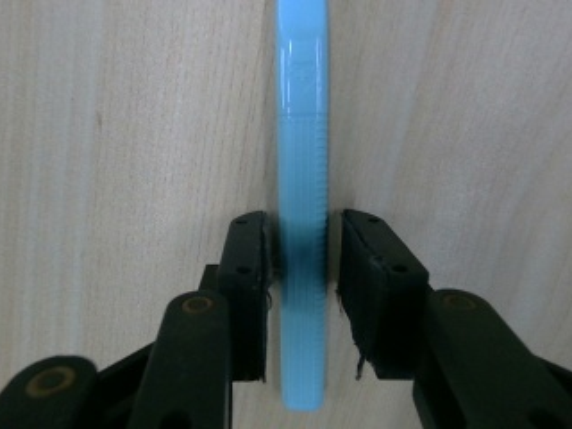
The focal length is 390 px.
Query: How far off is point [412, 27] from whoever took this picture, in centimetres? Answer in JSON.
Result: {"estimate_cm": 9.9}
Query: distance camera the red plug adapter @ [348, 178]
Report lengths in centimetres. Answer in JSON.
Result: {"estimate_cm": null}
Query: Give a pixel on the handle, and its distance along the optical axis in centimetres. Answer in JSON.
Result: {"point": [301, 161], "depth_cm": 10.2}
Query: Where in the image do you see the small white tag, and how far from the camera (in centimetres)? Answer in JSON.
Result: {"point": null, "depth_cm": null}
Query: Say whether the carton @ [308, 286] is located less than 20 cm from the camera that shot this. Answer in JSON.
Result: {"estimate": null}
